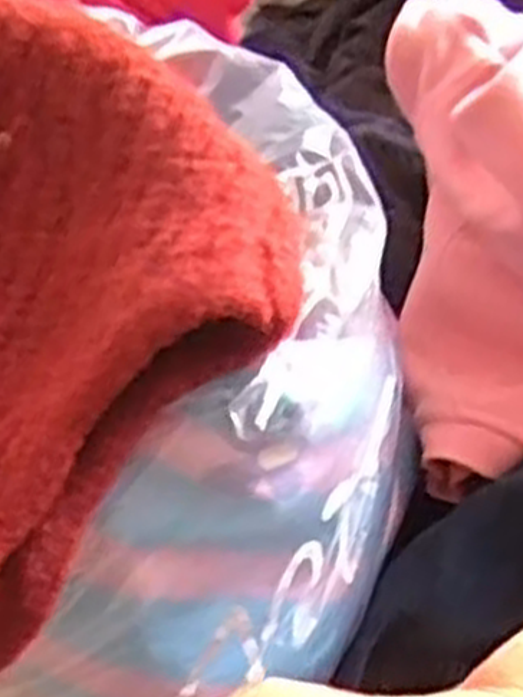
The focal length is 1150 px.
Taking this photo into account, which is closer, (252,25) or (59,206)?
(59,206)

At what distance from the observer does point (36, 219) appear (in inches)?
16.77

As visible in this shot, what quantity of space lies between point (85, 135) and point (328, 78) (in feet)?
1.08

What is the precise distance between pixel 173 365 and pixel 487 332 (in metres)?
0.21

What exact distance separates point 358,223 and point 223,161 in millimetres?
64

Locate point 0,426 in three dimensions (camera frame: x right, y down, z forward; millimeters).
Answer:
(-90, 27, 392)

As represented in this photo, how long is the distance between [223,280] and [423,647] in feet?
0.76

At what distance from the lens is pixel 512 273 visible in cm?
52.2

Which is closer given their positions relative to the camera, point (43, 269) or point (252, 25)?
point (43, 269)

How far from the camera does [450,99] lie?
517 mm

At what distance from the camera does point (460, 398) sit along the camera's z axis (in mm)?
537

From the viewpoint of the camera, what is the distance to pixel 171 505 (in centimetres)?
42.2

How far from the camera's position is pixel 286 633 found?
0.42m

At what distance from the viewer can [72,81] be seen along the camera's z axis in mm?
422

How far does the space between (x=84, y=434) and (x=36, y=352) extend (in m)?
0.05

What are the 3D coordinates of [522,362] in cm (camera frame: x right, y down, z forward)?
(12.2, 0.7, 55.8)

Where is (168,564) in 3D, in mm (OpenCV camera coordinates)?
(-35, 82, 435)

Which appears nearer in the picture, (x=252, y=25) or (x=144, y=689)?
(x=144, y=689)

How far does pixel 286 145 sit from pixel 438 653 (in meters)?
0.23

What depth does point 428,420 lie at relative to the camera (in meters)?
0.54

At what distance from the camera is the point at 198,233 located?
0.38 meters
